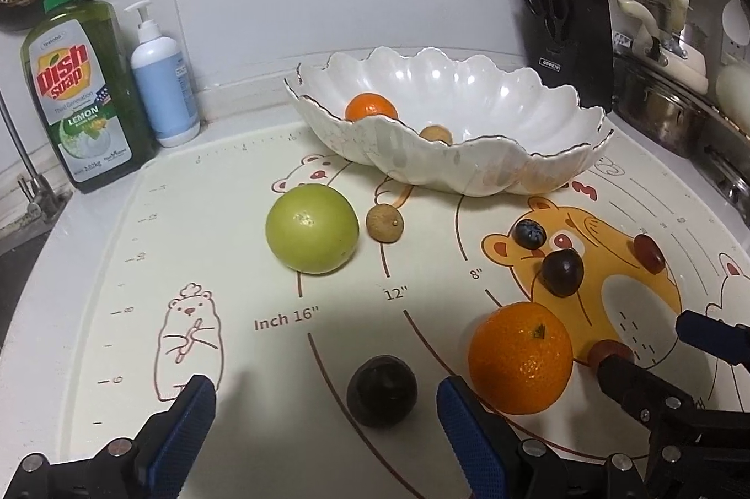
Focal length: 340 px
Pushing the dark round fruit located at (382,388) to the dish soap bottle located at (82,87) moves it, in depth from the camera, farther
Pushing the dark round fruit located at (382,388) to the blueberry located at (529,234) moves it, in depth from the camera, farther
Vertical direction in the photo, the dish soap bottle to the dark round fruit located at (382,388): down.
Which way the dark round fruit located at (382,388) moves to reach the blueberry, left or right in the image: right.
